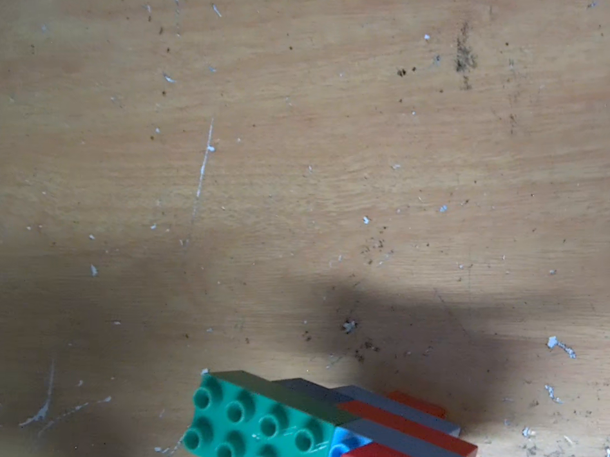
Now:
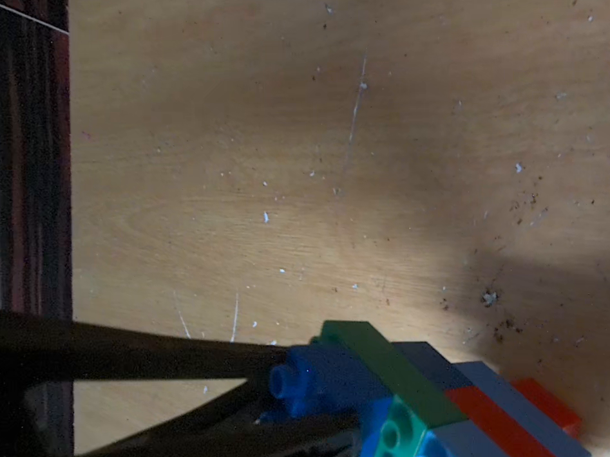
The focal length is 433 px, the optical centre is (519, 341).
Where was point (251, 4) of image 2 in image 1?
[69, 61]
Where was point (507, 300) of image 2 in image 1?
[365, 325]
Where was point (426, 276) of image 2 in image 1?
[287, 313]
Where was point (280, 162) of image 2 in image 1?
[113, 215]
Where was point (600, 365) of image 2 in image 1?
[445, 367]
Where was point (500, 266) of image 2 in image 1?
[357, 299]
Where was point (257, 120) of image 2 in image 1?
[80, 173]
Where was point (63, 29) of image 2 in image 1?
out of view
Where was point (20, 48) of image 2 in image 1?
out of view
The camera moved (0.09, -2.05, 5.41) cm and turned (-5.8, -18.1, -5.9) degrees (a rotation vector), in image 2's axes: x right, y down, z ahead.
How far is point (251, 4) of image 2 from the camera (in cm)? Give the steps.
Match in image 1: (69, 61)
Lens distortion: small, but non-square pixels can throw off triangulation
Depth ~ 28.8 cm
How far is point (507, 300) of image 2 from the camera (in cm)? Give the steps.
Match in image 1: (365, 325)
Lens distortion: small
With the camera's turn undone = (365, 325) rotated by (5.8, 18.1, 5.9) degrees = (511, 274)
Parallax in y = 274 - 300 = -26 px
Pixels from centre = 274 - 341 = -67 px
Depth = (focal length * move down - pixels from centre * move ahead) / parallax = (433 * (-2.05) - (-67) * 5.41) / (-26) = (-887.65 - (-362.47)) / (-26) = -525.18 / (-26) = 20.2 cm
